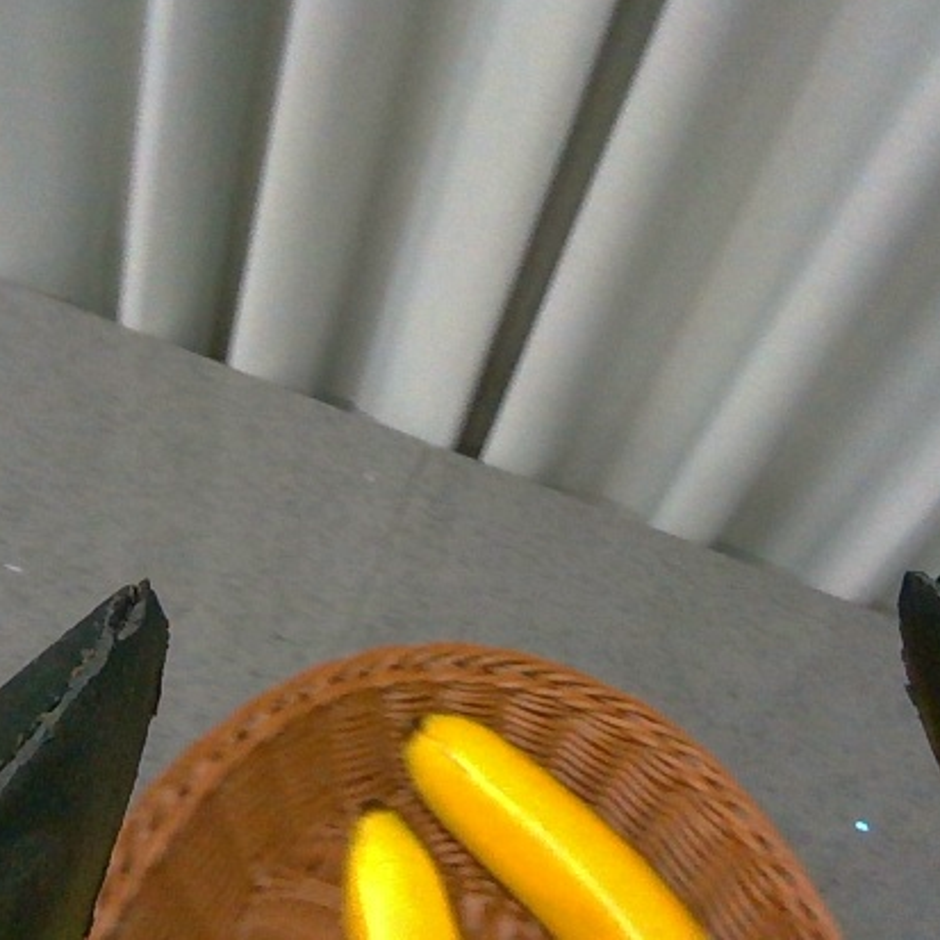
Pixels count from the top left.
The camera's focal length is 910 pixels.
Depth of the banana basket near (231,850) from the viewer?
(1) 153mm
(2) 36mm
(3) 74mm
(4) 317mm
4
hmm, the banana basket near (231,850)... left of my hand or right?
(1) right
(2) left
2
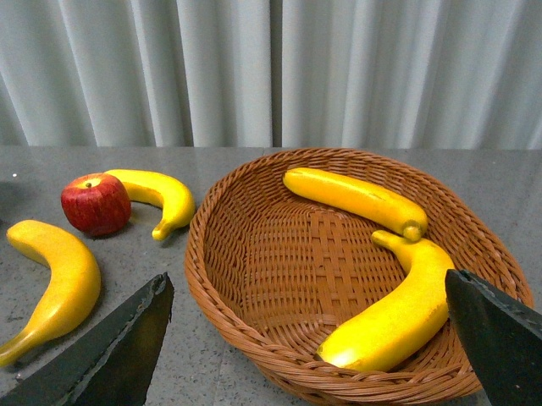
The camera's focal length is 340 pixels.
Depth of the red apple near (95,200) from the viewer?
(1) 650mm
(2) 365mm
2
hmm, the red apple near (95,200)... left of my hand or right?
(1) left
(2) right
1
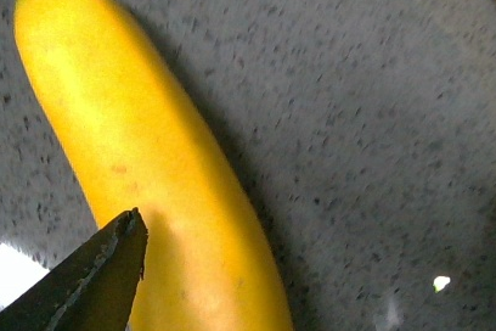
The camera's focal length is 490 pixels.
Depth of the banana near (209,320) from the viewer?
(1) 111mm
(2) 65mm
1
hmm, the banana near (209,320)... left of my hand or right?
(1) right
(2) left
2
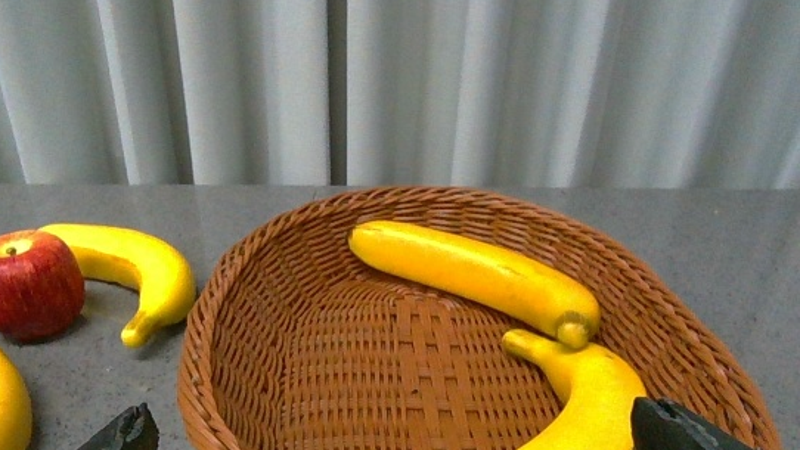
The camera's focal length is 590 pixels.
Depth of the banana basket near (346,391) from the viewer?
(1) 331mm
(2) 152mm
1
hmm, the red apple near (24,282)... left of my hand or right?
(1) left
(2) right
1
